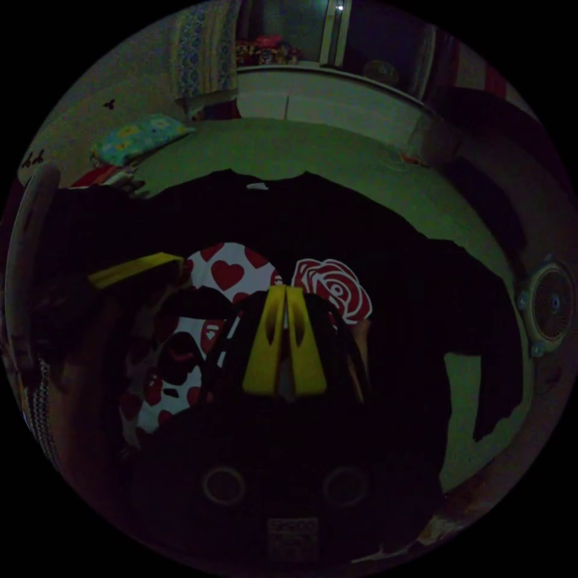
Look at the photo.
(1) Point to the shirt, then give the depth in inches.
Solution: x=410, y=283, 9.6 in
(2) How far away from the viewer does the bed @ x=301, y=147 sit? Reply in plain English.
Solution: Depth: 21.3 in.
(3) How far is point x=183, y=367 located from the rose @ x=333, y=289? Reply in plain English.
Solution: Around 9.3 in.
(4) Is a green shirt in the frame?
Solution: no
